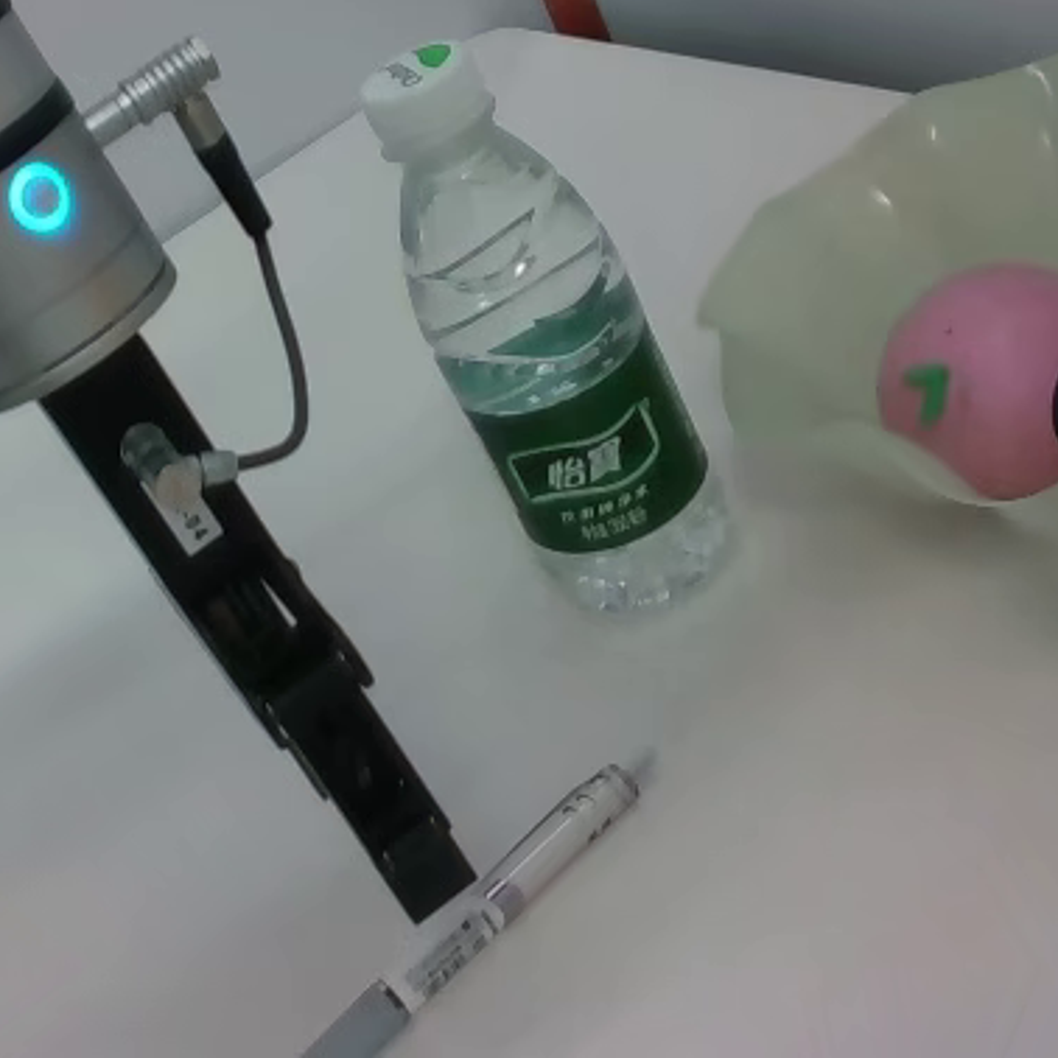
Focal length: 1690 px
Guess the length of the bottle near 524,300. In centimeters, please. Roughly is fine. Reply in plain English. It comes to about 18 cm.
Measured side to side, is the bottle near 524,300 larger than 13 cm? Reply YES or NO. NO.
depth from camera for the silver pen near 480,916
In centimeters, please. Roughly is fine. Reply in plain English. It's 43 cm away.
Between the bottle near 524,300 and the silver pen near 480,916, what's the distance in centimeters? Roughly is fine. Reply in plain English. It comes to 16 cm.
